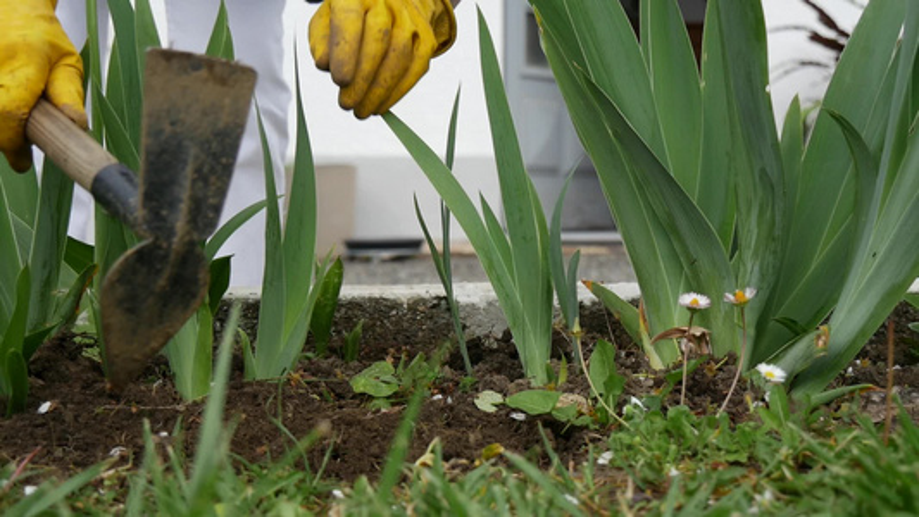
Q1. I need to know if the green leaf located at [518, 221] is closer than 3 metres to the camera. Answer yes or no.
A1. yes

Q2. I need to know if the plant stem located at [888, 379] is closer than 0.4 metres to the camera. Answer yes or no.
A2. no

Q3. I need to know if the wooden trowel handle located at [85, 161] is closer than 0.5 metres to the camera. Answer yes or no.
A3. no

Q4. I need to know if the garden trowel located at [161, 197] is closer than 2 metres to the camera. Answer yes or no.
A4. yes

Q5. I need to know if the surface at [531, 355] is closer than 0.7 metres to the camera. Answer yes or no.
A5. no

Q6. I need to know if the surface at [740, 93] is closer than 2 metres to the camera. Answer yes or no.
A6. yes

